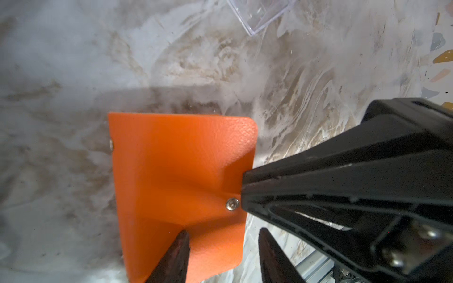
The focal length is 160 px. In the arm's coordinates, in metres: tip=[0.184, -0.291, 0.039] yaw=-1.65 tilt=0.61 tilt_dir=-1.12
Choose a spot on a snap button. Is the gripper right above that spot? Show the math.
Snap button: at (232, 204)
Spot straight below the gripper: (216, 233)
Error right in the picture ≈ 0.010 m
Error up in the picture ≈ 0.018 m
Picture right, in the arm's axes = (cos(yaw), sin(yaw)) = (cos(-1.65), sin(-1.65)) = (-0.079, -0.997)
Picture up, in the arm's axes = (-sin(yaw), cos(yaw)) = (0.997, -0.079)
Move = error right × picture right + error up × picture up = 0.010 × (-0.079, -0.997) + 0.018 × (0.997, -0.079) = (0.017, -0.011) m
Target = tip + move = (0.184, -0.291) + (0.017, -0.011) = (0.201, -0.302) m
Distance to move = √(0.017² + (-0.011)²) = 0.02025 m
Lined up (within 0.02 m)? 0.02025 ≥ 0.02, so no
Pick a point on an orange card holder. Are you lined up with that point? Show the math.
Orange card holder: at (181, 171)
Spot straight below the gripper: (216, 233)
Error right in the picture ≈ -0.019 m
Error up in the picture ≈ 0.041 m
Picture right, in the arm's axes = (cos(yaw), sin(yaw)) = (cos(-1.65), sin(-1.65)) = (-0.079, -0.997)
Picture up, in the arm's axes = (-sin(yaw), cos(yaw)) = (0.997, -0.079)
Move = error right × picture right + error up × picture up = -0.019 × (-0.079, -0.997) + 0.041 × (0.997, -0.079) = (0.042, 0.016) m
Target = tip + move = (0.184, -0.291) + (0.042, 0.016) = (0.226, -0.275) m
Distance to move = √(0.042² + 0.016²) = 0.045 m
Lined up (within 0.02 m)? 0.045 ≥ 0.02, so no
